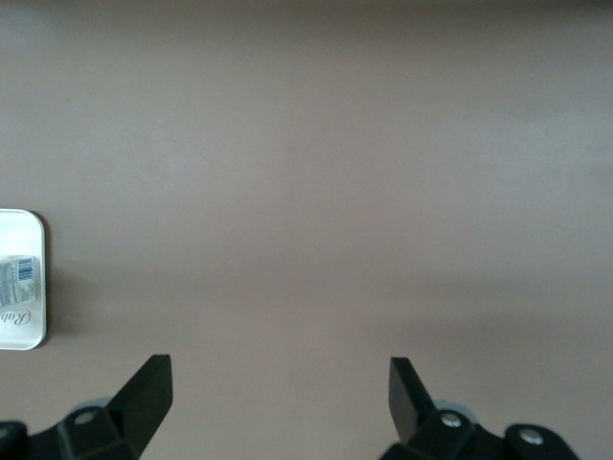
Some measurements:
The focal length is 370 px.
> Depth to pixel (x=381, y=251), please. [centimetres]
55.6 centimetres
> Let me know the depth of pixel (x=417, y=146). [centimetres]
54.0 centimetres
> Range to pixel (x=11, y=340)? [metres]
0.579 metres
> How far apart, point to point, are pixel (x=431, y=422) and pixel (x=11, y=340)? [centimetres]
70.3 centimetres
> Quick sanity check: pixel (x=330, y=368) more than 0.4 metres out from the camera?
Yes
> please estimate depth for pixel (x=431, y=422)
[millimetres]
104 millimetres
